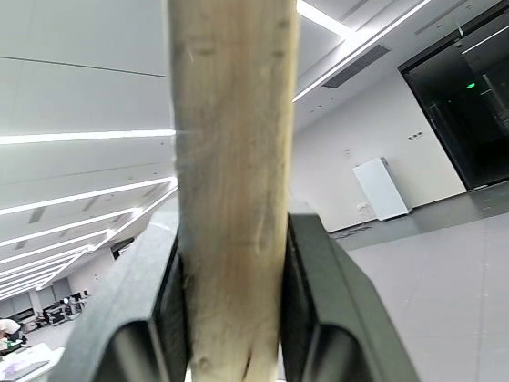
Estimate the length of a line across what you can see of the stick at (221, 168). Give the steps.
Physical size ≈ 2.5 cm
Opposite edges: (176, 166), (288, 173)
Size in pixels = √((288 − 176)² + (173 − 166)²) = 112 px
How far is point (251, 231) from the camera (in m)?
0.061
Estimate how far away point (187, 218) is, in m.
0.062
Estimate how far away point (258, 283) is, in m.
0.064
